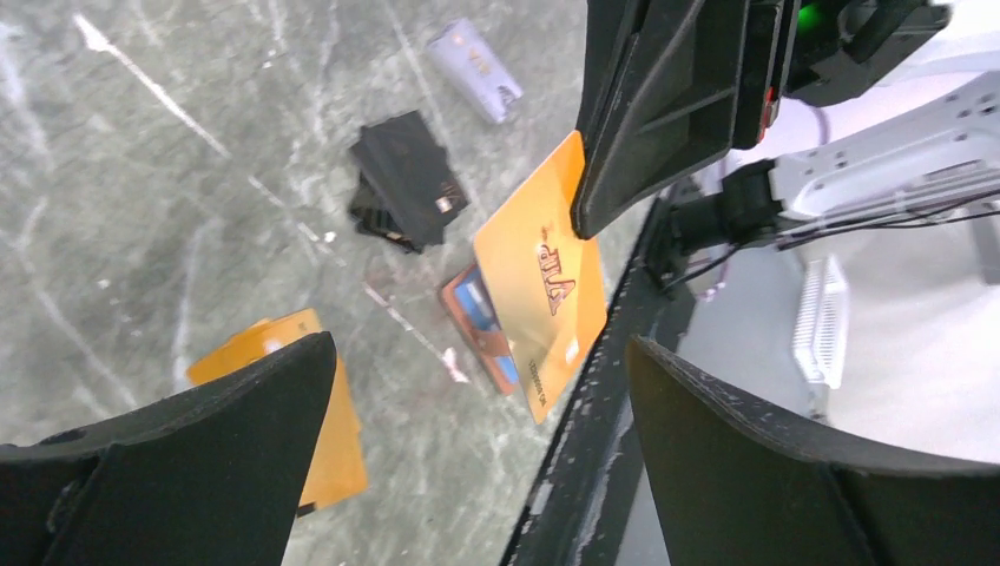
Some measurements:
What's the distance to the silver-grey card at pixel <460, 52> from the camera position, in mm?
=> 446 millimetres
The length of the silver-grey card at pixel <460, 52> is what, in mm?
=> 90 millimetres
